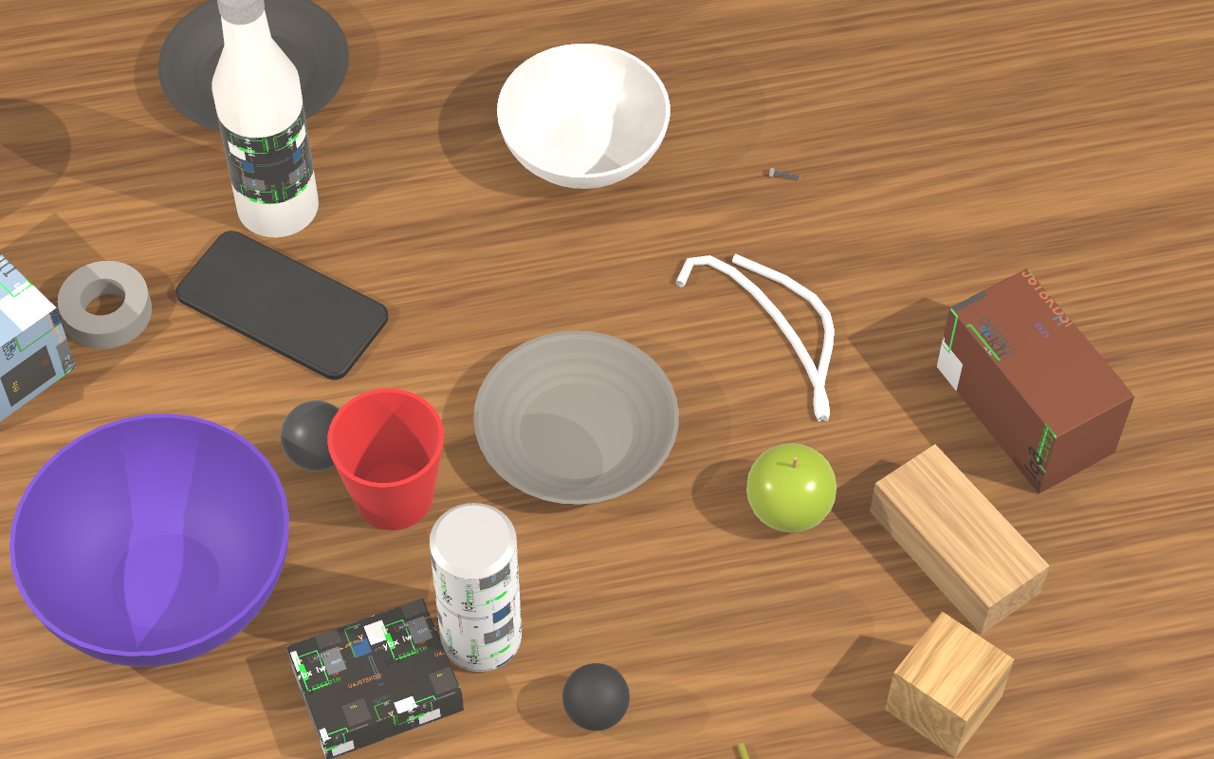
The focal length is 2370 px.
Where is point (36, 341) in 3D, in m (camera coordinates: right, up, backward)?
(-0.388, 0.026, -1.615)

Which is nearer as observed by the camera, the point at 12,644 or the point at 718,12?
the point at 12,644

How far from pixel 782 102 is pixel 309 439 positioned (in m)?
0.47

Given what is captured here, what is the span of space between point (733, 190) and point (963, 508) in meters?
0.33

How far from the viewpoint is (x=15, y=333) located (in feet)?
5.23

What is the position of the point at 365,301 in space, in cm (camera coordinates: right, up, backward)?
(-17.2, 5.6, -169.2)

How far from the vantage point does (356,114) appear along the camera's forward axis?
1.80 meters

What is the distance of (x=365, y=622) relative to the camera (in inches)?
60.21

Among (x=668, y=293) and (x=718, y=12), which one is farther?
(x=718, y=12)

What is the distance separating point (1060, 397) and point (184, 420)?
1.900 ft

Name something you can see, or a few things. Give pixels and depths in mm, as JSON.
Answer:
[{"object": "plate", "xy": [576, 417], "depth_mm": 1644}, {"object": "box", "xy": [1034, 380], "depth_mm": 1579}]

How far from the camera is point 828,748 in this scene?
59.59 inches

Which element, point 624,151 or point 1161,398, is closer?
point 1161,398

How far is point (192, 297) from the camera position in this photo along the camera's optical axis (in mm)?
1693

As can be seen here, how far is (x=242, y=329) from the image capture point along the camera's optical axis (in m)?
1.68

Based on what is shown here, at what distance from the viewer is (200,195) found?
1753mm

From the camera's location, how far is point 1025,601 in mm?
1567

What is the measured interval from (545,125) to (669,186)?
0.350 feet
